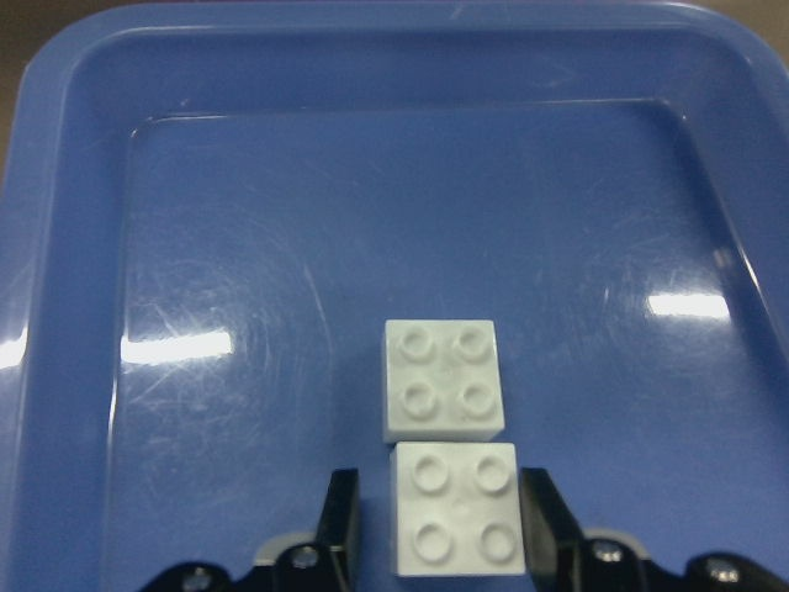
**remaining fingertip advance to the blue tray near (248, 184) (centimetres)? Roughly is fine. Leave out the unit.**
5

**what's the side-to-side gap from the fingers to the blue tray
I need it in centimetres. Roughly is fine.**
left: 7

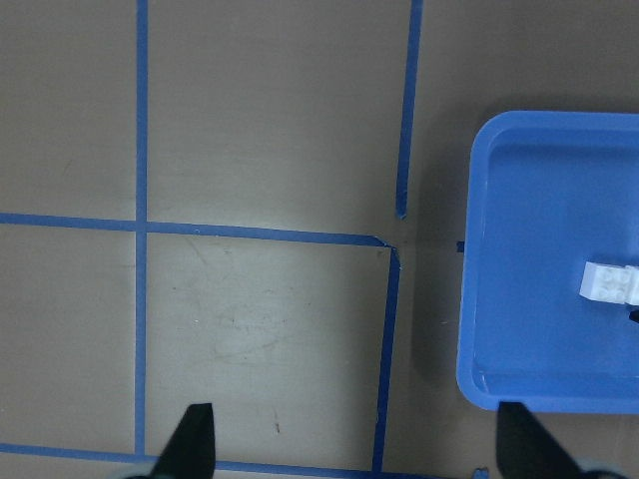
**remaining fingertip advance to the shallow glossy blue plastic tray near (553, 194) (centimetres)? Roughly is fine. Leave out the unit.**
27

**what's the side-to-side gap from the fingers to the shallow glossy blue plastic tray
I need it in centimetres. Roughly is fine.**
right: 20

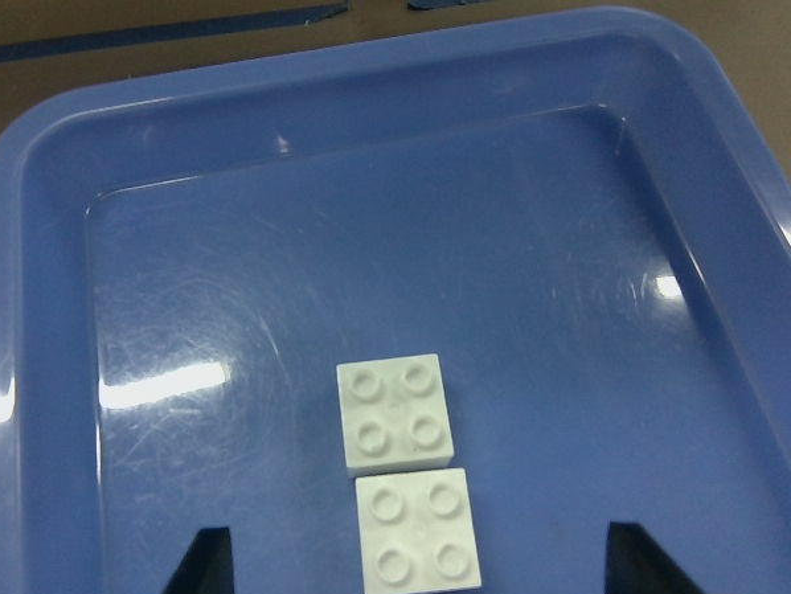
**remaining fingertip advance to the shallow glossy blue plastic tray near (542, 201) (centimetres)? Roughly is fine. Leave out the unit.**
8

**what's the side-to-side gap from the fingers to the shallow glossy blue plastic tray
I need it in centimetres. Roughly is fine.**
right: 5

